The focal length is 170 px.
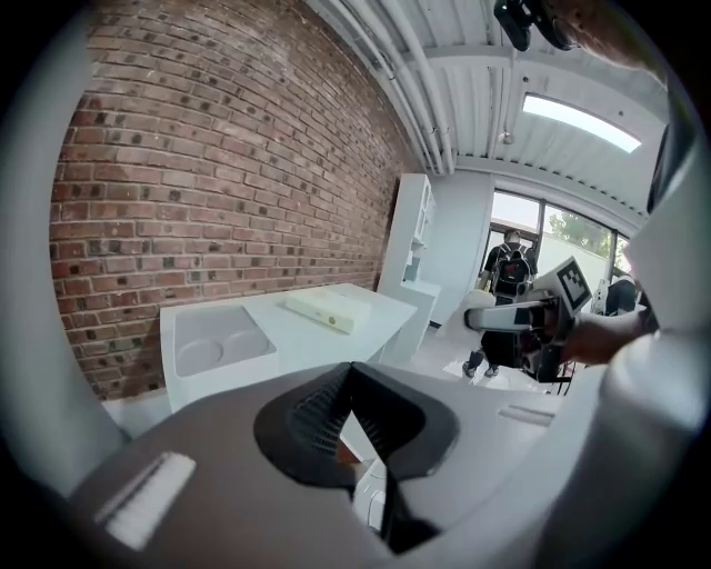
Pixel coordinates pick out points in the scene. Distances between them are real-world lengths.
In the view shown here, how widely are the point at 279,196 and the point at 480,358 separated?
2.23m

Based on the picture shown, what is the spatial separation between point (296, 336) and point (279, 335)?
5.5 cm

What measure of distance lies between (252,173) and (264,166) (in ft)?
0.23

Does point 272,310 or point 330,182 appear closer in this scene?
point 272,310

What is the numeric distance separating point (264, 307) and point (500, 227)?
3.50 m

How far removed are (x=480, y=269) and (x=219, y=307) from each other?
10.247ft

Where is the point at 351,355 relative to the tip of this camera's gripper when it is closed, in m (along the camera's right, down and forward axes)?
(-0.014, 0.174, 0.385)

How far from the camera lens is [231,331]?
1.087ft

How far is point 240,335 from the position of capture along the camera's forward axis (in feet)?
1.08

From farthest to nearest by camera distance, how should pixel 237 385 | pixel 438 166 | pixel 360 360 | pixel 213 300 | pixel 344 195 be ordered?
pixel 438 166 > pixel 344 195 > pixel 213 300 > pixel 360 360 > pixel 237 385

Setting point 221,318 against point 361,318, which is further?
point 361,318

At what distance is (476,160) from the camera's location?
6.812ft

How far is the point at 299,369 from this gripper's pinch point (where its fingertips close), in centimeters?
35.4

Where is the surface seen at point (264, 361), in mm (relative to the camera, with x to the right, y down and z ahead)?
(-176, 159, 293)

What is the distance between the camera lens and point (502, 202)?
221.3 cm

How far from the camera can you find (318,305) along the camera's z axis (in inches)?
25.73

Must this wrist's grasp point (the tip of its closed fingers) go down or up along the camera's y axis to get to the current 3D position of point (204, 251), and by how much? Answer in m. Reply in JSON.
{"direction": "up", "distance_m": 0.169}

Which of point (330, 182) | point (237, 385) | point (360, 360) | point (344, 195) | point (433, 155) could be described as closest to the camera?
point (237, 385)

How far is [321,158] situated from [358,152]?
0.39m

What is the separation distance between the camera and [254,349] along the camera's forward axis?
299 millimetres

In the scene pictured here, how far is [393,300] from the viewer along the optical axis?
3.928ft

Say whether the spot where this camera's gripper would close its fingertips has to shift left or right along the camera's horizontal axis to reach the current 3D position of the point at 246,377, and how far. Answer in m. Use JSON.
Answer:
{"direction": "left", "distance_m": 0.213}

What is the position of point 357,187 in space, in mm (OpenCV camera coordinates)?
(27, -712, 1165)

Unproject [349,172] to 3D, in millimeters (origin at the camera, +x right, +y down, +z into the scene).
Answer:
(-29, -758, 1047)

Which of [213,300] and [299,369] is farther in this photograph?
[213,300]

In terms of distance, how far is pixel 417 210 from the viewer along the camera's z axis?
1543 mm

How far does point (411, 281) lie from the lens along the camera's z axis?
213.7 centimetres
